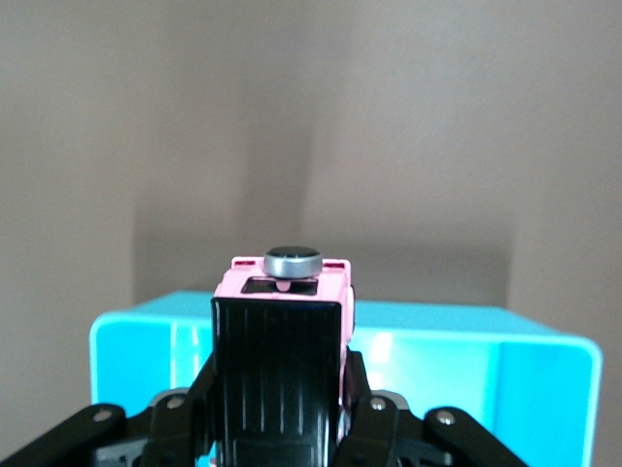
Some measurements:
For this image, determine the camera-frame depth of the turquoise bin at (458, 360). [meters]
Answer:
about 0.333 meters
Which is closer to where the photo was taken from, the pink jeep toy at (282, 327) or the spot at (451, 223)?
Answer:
the pink jeep toy at (282, 327)
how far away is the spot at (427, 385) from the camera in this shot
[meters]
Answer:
about 0.336 meters
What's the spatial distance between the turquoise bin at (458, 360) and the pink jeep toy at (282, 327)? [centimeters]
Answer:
about 26.3 centimeters
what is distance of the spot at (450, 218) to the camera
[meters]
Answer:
about 0.322 meters
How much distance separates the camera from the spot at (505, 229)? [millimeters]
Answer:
about 322 millimeters
